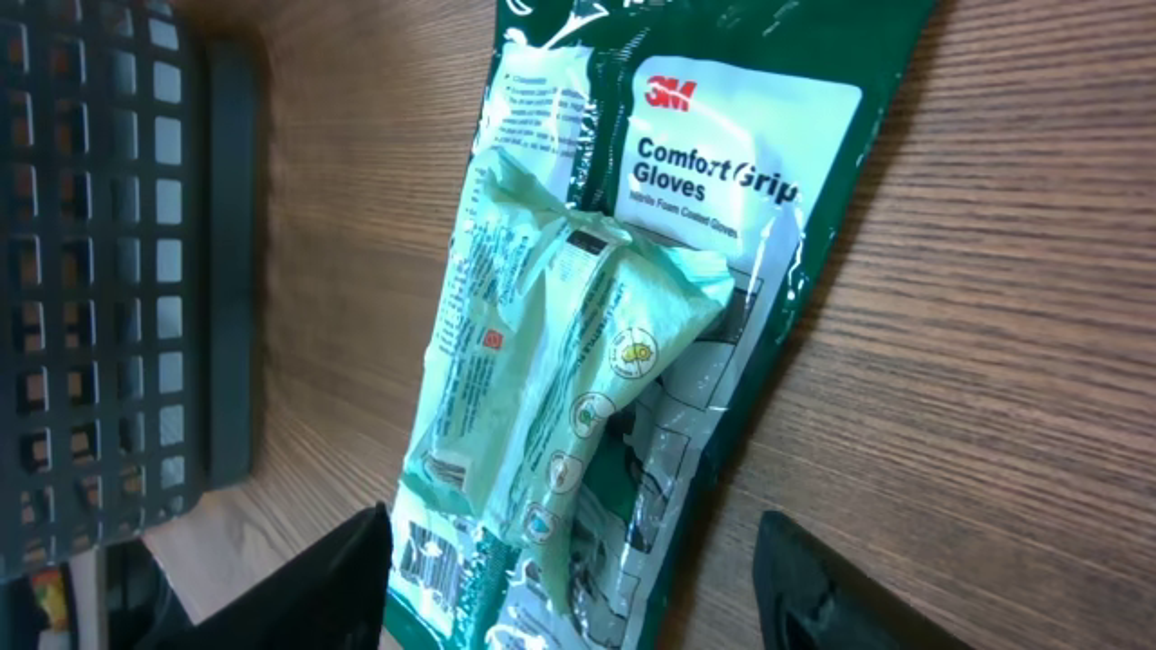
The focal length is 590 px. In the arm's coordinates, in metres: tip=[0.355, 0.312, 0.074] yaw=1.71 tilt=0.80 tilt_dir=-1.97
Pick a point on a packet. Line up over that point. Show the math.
Packet: pixel (580, 304)
Going straight down, the gripper lands at: (778, 443)
Error right in the image ~ -0.035 m
Error up in the image ~ 0.037 m
Image right, in the arm's axes = (cos(yaw), sin(yaw)) = (cos(1.71), sin(1.71)) = (-0.139, 0.990)
Image up, in the arm's axes = (-sin(yaw), cos(yaw)) = (-0.990, -0.139)
Move = error right * image right + error up * image up = -0.035 * (-0.139, 0.990) + 0.037 * (-0.990, -0.139) = (-0.032, -0.040) m
Goal = tip + move = (0.355, 0.312) + (-0.032, -0.040) = (0.323, 0.272) m
Length of the move = sqrt((-0.032)**2 + (-0.040)**2) = 0.051 m
Lined up to begin with (within 0.02 m)? 0.051 >= 0.02, so no
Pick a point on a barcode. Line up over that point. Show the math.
Barcode: pixel (430, 569)
Going straight down, the gripper lands at: (778, 443)
Error right in the image ~ -0.143 m
Error up in the image ~ -0.077 m
Image right, in the arm's axes = (cos(yaw), sin(yaw)) = (cos(1.71), sin(1.71)) = (-0.139, 0.990)
Image up, in the arm's axes = (-sin(yaw), cos(yaw)) = (-0.990, -0.139)
Move = error right * image right + error up * image up = -0.143 * (-0.139, 0.990) + (-0.077) * (-0.990, -0.139) = (0.096, -0.131) m
Goal = tip + move = (0.355, 0.312) + (0.096, -0.131) = (0.451, 0.181) m
Length of the move = sqrt(0.096**2 + (-0.131)**2) = 0.162 m
Lined up to begin with (within 0.02 m)? 0.162 >= 0.02, so no
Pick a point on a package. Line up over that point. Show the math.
Package: pixel (683, 111)
Going straight down, the gripper lands at: (778, 443)
Error right in the image ~ -0.020 m
Error up in the image ~ 0.089 m
Image right, in the arm's axes = (cos(yaw), sin(yaw)) = (cos(1.71), sin(1.71)) = (-0.139, 0.990)
Image up, in the arm's axes = (-sin(yaw), cos(yaw)) = (-0.990, -0.139)
Move = error right * image right + error up * image up = -0.020 * (-0.139, 0.990) + 0.089 * (-0.990, -0.139) = (-0.085, -0.032) m
Goal = tip + move = (0.355, 0.312) + (-0.085, -0.032) = (0.270, 0.280) m
Length of the move = sqrt((-0.085)**2 + (-0.032)**2) = 0.091 m
Lined up to begin with (within 0.02 m)? 0.091 >= 0.02, so no
